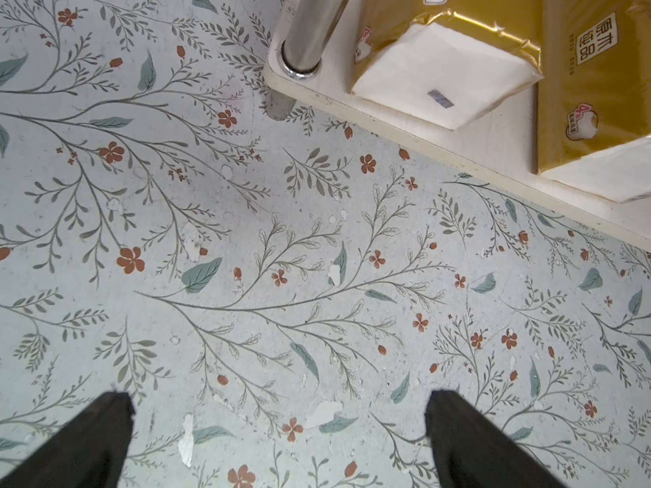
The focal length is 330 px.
Question: Is the spot at pixel (x=33, y=149) nearer to the camera than the spot at pixel (x=145, y=15), or the other way round? Answer in a sentence.
Answer: The spot at pixel (x=33, y=149) sits closer.

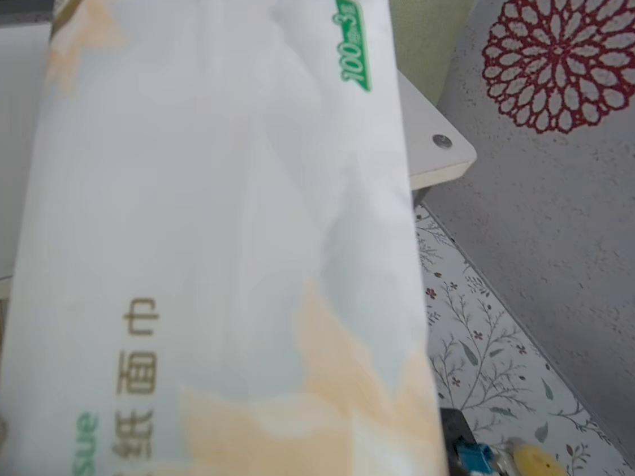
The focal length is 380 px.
Question: Is the spot at pixel (x=454, y=271) nearer to the camera than the spot at pixel (x=442, y=471), or the other way round? Answer in a sentence.
Answer: The spot at pixel (x=442, y=471) sits closer.

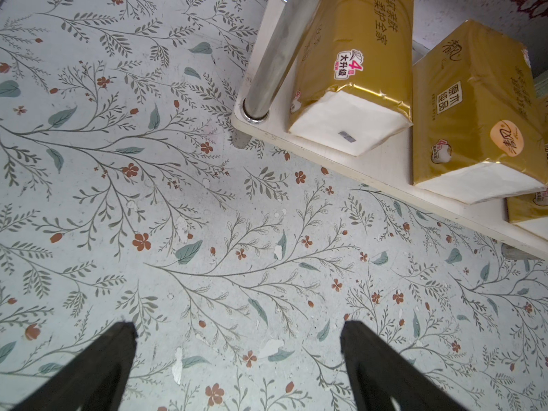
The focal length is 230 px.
Question: Is the spot at pixel (x=309, y=88) nearer to the camera than the spot at pixel (x=400, y=239), or the other way round? Answer in a sentence.
Answer: The spot at pixel (x=309, y=88) sits closer.

